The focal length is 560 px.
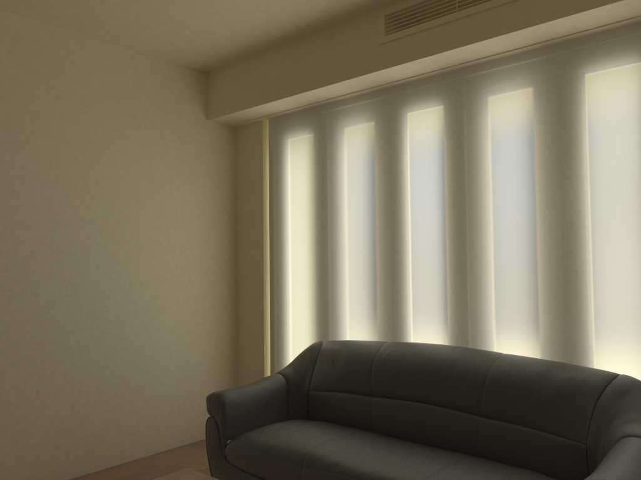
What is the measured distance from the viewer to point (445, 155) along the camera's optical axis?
345 cm

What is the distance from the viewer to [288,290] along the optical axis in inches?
170

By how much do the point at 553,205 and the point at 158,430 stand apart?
10.4ft

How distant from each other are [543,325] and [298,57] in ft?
7.91

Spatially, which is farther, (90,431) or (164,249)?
(164,249)

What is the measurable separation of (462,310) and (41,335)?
2.66 metres

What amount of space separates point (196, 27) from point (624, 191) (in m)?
2.80

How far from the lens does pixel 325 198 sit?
13.4 ft

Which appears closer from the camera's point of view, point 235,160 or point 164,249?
point 164,249

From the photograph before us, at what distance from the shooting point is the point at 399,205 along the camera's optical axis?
3.67 meters

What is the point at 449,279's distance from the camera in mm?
3415

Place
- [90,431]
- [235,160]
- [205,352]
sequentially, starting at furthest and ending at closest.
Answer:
[235,160], [205,352], [90,431]

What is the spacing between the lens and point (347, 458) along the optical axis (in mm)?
2693

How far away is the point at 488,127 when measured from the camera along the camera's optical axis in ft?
10.7

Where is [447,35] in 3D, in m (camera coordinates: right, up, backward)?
(0.72, 1.16, -3.15)

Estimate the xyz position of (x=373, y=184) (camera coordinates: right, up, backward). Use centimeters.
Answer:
(36, 38, -381)

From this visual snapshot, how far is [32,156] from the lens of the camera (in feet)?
11.7

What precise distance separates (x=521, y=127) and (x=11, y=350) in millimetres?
3326

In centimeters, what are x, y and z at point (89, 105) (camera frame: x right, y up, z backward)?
(-160, 94, -385)

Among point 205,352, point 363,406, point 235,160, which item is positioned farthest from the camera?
point 235,160

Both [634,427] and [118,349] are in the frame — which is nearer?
[634,427]

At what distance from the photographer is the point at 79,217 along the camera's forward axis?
3766mm

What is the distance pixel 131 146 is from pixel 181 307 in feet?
4.22
